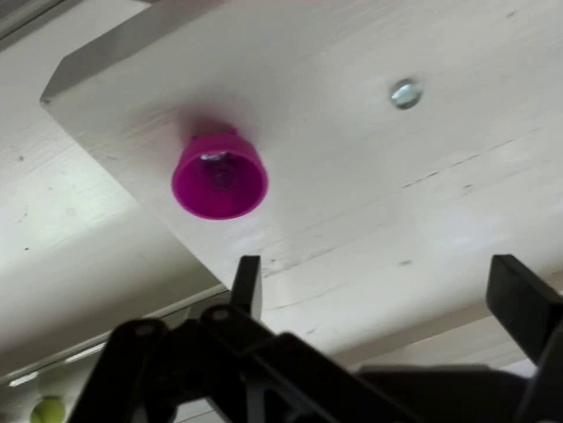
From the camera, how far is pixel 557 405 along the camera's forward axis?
0.238 feet

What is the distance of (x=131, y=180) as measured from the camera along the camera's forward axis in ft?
0.975

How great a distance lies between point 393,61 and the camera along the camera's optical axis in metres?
0.256

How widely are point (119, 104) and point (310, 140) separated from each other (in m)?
0.120

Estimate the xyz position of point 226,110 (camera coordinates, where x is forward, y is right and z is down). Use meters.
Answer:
(0.266, -0.033, -0.062)

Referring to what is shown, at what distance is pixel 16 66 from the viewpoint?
1.446 feet

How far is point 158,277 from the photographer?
0.678 meters

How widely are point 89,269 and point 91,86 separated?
469mm

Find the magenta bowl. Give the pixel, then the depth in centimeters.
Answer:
(220,175), 27.8 centimeters

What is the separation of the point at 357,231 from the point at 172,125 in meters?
0.175

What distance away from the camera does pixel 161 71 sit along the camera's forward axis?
244mm

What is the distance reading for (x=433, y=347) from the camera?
19.70 inches

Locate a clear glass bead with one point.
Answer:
[406, 94]

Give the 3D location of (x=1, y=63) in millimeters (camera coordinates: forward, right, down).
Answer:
(436, -276, -146)

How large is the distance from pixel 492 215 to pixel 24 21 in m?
0.496

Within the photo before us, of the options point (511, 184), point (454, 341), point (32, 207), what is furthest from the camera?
point (32, 207)

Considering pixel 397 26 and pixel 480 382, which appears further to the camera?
pixel 397 26

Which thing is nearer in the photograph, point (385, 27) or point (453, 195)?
point (385, 27)

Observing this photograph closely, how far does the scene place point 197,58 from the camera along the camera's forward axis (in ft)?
0.789
